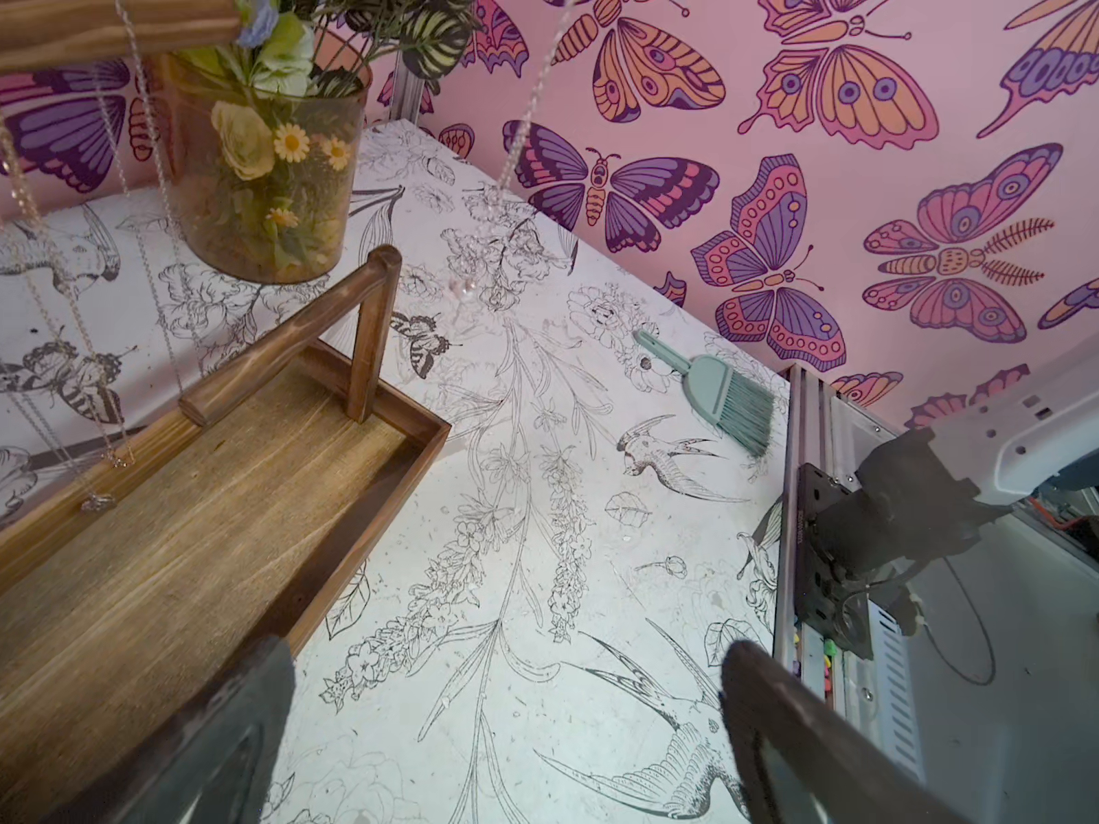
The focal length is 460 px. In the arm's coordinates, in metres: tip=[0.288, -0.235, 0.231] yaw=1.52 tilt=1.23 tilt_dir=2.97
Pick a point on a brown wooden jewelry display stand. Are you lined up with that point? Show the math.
Brown wooden jewelry display stand: at (159, 541)
Where the gripper would land, going straight down: (379, 783)
Gap right in the image ≈ -0.152 m
Gap up in the image ≈ 0.104 m
Image right, in the arm's axes = (cos(yaw), sin(yaw)) = (cos(1.52), sin(1.52)) = (0.051, 0.999)
Image up, in the arm's axes = (-sin(yaw), cos(yaw)) = (-0.999, 0.051)
Move = gap right × image right + gap up × image up = -0.152 × (0.051, 0.999) + 0.104 × (-0.999, 0.051) = (-0.112, -0.147) m
Goal = tip + move = (0.288, -0.235) + (-0.112, -0.147) = (0.176, -0.382) m
Distance to move = √((-0.112)² + (-0.147)²) = 0.185 m
Lined up (within 0.02 m)? 0.185 ≥ 0.02, so no
